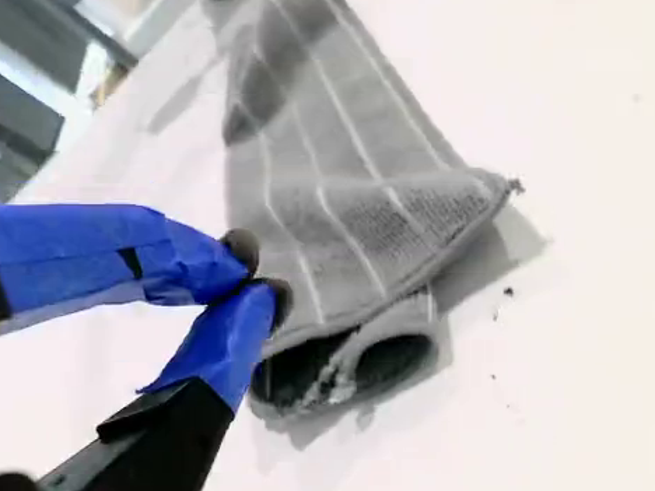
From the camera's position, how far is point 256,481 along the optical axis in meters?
0.24

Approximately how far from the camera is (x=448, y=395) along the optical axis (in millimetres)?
205

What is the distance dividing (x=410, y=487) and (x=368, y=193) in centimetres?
9.6

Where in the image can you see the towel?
(335, 158)

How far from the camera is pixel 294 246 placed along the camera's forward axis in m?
0.24

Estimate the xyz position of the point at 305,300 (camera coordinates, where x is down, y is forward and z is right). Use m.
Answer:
(0.019, 0.223, -0.008)

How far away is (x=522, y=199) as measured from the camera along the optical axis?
0.704 feet

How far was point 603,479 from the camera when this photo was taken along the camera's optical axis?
165mm

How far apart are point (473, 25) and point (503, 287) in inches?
4.83

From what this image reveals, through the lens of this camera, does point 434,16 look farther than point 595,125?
Yes

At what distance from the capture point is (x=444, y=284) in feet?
0.73

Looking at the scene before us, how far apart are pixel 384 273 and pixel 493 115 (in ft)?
0.25

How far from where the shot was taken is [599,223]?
19.3 centimetres

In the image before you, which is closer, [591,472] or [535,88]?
[591,472]

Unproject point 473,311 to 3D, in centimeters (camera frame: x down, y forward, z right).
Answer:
(2.2, 21.1, 4.8)

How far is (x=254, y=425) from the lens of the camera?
251 mm

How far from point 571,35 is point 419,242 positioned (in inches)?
3.80
